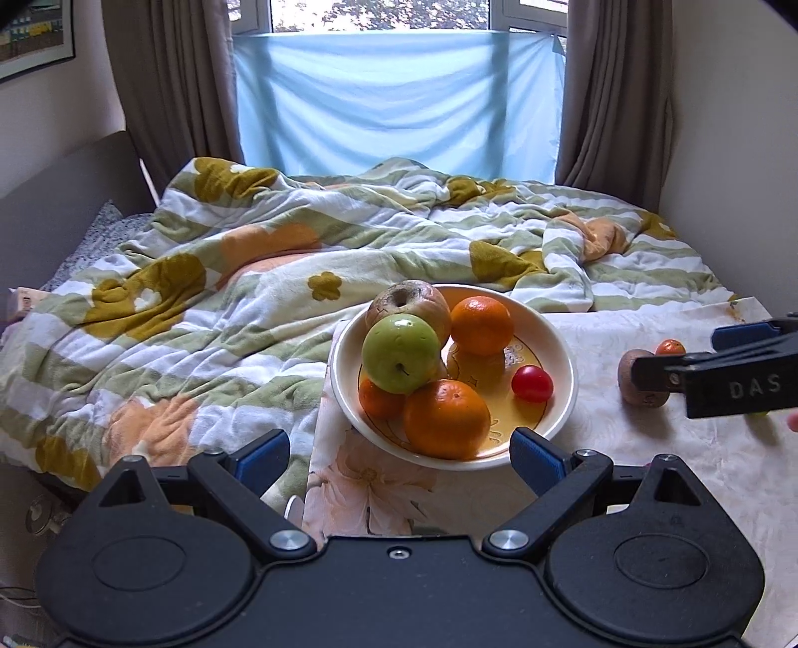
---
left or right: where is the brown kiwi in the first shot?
right
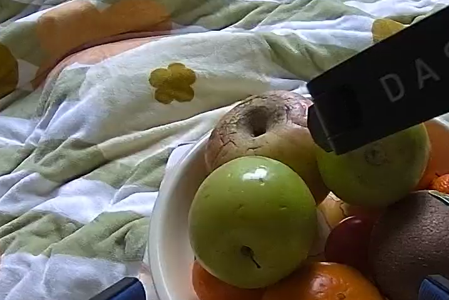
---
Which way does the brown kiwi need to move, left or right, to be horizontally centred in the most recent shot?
left
